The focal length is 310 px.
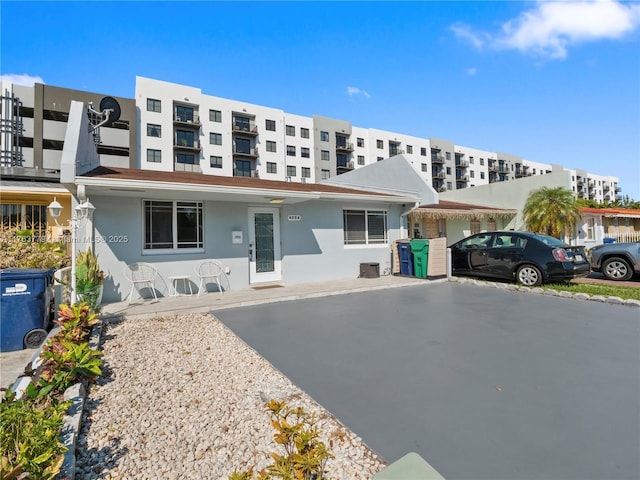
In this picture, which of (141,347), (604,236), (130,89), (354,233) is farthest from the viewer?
(130,89)

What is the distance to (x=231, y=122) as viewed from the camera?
4172 cm

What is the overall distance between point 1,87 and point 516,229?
49.1 meters

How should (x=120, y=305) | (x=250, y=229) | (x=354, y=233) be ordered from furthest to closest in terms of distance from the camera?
(x=354, y=233) > (x=250, y=229) > (x=120, y=305)

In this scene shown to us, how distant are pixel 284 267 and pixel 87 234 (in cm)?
512

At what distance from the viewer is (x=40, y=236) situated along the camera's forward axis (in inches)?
495

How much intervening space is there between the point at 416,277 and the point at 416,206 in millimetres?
2826

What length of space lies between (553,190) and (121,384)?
20.1 meters

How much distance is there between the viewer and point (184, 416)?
2.86m

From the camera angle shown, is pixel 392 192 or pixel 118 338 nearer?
pixel 118 338

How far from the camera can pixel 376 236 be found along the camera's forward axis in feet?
38.9

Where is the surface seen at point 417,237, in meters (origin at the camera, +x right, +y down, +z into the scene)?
(5.29, -0.14, 16.80)

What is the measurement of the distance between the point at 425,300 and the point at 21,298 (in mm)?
7880

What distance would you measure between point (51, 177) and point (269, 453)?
55.5 feet

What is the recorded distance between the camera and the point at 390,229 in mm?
12016

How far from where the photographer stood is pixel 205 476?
7.00 feet

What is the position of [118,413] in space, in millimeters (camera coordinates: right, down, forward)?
(-1897, 1633, 2914)

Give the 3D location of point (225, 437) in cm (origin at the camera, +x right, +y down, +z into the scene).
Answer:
(-78, 162, 254)

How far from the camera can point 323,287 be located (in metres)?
9.21

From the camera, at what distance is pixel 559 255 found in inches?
339

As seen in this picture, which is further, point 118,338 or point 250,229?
point 250,229

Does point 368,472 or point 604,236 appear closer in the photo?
point 368,472

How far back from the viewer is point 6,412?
207cm
